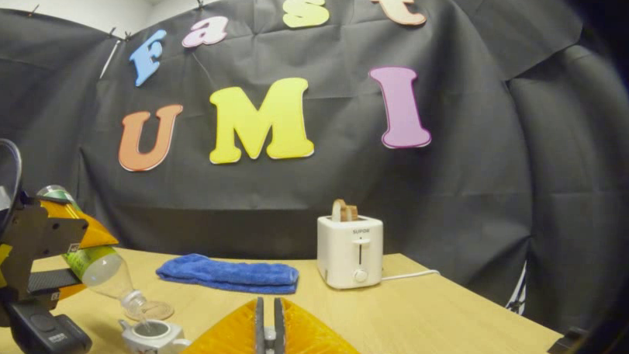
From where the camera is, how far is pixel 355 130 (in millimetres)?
730

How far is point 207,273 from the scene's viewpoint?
51.1cm

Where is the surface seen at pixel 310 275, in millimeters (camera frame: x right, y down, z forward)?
(-3, 284, 585)

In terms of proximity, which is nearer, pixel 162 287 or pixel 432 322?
pixel 432 322

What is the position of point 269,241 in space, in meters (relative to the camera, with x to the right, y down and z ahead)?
(-0.135, 0.227, 0.731)

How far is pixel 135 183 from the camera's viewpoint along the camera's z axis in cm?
76.8

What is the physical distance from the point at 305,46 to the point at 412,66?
0.397 m

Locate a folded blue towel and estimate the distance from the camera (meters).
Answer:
[228,272], 0.508 meters

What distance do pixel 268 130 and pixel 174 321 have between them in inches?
26.04

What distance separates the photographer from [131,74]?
90.6 centimetres

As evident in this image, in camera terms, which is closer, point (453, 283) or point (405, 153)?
point (453, 283)

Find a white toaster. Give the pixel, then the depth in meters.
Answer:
(350, 251), 0.487 meters

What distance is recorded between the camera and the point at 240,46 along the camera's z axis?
862mm

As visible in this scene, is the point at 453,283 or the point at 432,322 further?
the point at 453,283

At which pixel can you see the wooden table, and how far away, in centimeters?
[433,324], 29.8 centimeters

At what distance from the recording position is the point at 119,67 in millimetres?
923

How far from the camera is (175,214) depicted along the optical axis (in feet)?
2.429

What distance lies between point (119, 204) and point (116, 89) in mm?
702

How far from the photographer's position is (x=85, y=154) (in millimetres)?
790

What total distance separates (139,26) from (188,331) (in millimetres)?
1981
